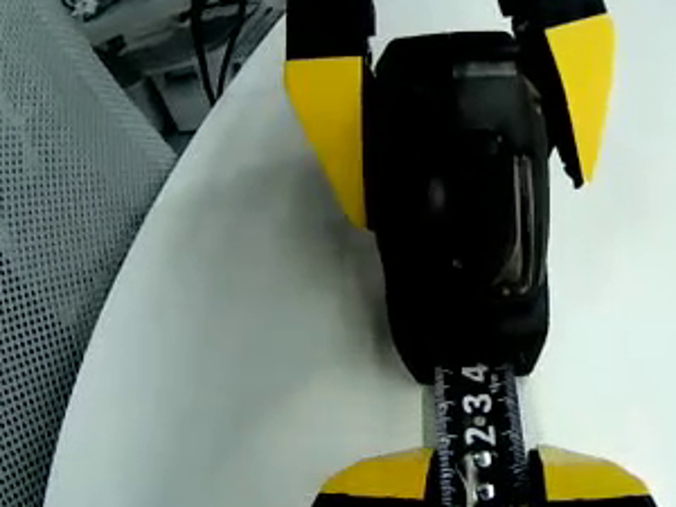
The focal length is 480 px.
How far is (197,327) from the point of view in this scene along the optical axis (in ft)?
0.598

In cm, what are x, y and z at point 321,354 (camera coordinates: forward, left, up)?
(16.1, 0.7, -3.4)

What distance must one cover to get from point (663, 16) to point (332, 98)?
1.160ft

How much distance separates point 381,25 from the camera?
0.349 metres

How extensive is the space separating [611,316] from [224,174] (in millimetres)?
197

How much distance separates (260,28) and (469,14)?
4.030ft

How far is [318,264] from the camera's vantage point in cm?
18.9

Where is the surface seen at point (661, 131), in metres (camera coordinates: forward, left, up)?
(0.197, -0.162, 0.063)

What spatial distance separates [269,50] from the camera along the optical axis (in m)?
0.359

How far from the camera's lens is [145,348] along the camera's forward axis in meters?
0.182

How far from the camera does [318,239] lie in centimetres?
19.9

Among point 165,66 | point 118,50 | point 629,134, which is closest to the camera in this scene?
point 629,134

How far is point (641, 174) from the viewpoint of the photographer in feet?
0.593

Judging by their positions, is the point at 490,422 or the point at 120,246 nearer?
the point at 490,422

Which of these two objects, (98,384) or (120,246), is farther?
(120,246)

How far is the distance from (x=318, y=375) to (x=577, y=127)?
4.42 inches

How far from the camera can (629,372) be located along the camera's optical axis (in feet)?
0.413

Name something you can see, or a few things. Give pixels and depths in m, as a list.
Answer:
- numbered blade (474, 424): 0.114 m
